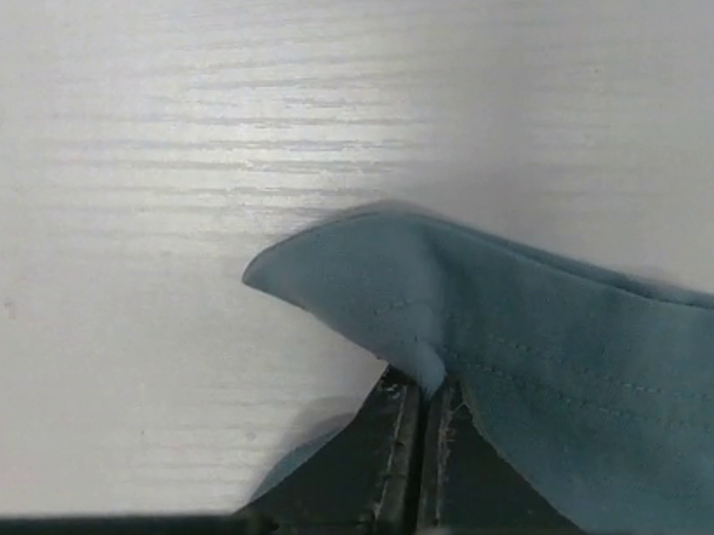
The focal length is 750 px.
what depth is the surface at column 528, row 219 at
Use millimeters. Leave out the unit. 137
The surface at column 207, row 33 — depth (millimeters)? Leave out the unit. 139
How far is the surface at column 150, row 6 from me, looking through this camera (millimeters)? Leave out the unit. 139
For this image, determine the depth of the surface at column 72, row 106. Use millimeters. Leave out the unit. 145
